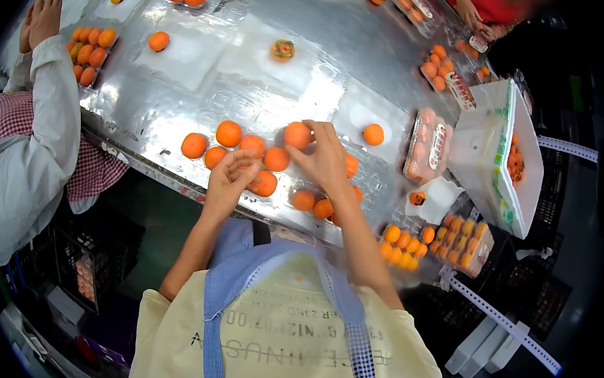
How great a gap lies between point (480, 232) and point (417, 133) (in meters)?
0.38

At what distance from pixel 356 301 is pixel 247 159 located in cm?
26.9

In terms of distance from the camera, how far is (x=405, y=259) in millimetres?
559

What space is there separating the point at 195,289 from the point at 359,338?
214mm

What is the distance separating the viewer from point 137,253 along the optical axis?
1.11 m

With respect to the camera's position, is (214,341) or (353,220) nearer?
(214,341)

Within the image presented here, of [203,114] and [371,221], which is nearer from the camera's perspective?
[203,114]

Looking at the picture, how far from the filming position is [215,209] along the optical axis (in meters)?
0.29

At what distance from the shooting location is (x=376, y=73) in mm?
461

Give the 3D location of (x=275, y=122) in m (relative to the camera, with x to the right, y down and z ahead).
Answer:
(-0.054, -0.139, 0.426)

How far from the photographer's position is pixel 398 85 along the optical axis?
1.576 ft

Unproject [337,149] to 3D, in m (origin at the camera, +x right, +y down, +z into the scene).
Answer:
(0.060, -0.065, 0.345)

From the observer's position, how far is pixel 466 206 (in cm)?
68.7

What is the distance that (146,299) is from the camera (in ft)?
0.72

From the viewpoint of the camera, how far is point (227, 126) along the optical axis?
1.205ft

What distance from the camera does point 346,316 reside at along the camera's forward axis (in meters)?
0.21

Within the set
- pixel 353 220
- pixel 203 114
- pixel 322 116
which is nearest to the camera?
pixel 353 220

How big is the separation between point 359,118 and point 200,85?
361mm

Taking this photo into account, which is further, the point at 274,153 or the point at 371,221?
the point at 371,221

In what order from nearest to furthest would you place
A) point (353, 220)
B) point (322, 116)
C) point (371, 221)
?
point (353, 220) → point (322, 116) → point (371, 221)

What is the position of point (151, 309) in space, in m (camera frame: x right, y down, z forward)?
(-0.215, 0.176, 0.210)

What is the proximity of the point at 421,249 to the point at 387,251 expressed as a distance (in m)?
0.14

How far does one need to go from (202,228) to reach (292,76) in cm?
34.7
